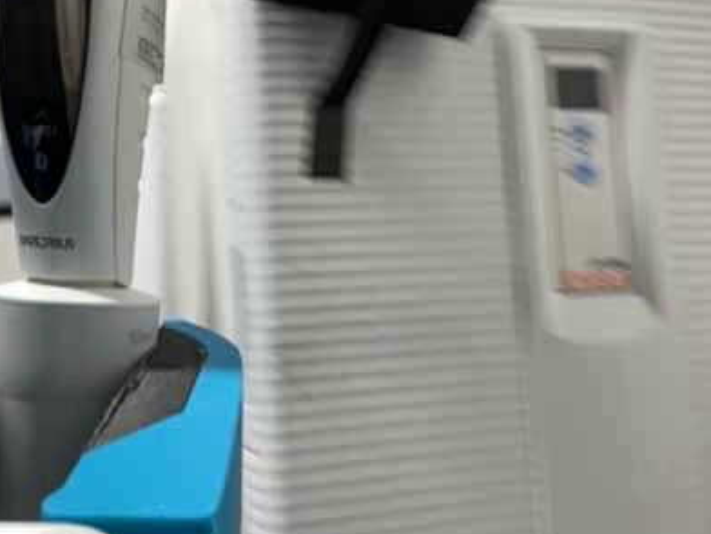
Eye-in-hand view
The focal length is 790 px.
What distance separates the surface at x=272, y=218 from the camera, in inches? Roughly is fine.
14 in
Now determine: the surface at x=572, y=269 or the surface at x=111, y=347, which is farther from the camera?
the surface at x=572, y=269
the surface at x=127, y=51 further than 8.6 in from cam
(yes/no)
no
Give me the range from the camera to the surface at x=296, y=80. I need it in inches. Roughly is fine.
14 in
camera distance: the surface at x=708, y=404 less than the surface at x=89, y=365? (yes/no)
no
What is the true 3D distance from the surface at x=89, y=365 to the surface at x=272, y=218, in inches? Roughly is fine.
9 in
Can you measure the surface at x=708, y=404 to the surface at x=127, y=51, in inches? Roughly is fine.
14 in
